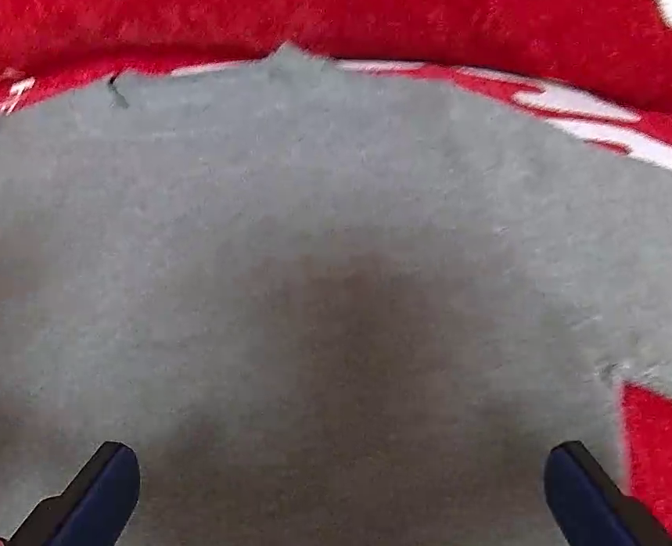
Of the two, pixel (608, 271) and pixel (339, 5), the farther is pixel (339, 5).
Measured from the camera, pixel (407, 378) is 15.6 cm away.
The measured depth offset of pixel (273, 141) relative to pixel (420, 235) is 4.3 cm.
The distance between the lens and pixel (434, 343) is 16.5 cm.
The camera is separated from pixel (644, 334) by 16.3 cm.
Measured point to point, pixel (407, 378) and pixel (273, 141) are 14.3 cm apart.
